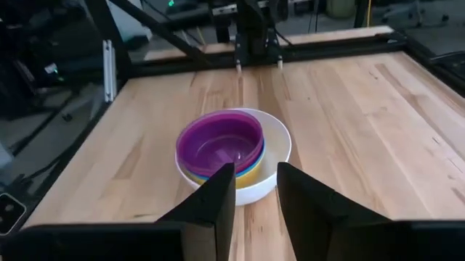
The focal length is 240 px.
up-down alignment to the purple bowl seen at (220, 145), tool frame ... Down by 9.2 cm.
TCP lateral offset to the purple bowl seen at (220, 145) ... Left by 3.3 cm.
